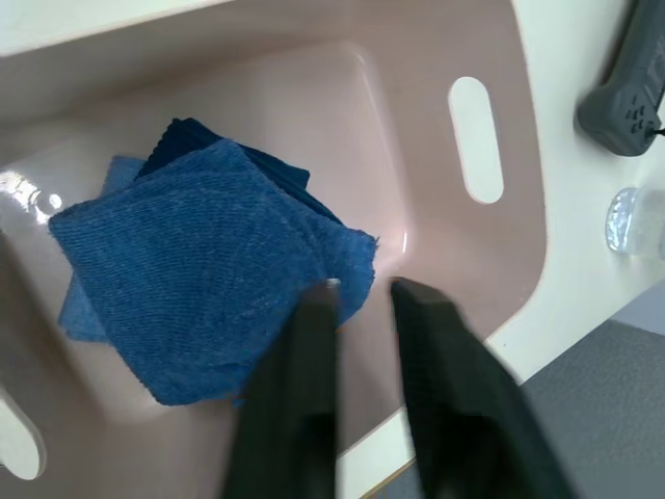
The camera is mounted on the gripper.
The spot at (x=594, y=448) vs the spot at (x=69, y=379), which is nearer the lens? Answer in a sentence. Checking the spot at (x=594, y=448) against the spot at (x=69, y=379), the one with less depth is the spot at (x=69, y=379).
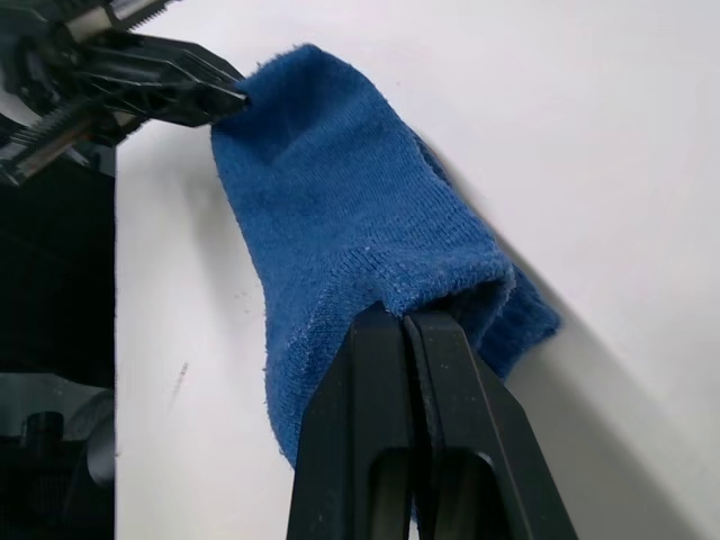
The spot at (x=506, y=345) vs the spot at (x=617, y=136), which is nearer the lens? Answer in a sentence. Checking the spot at (x=506, y=345) against the spot at (x=617, y=136), the one with less depth is the spot at (x=506, y=345).
